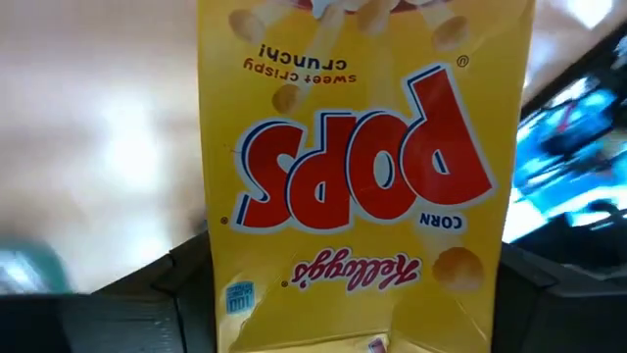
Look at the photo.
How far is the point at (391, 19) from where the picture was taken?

Roughly 0.065 m.

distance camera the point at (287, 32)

0.065 m or so.

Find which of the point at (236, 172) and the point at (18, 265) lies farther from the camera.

That's the point at (18, 265).

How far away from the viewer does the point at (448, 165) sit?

Approximately 0.068 m.

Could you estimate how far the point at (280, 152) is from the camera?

Depth: 0.067 m.

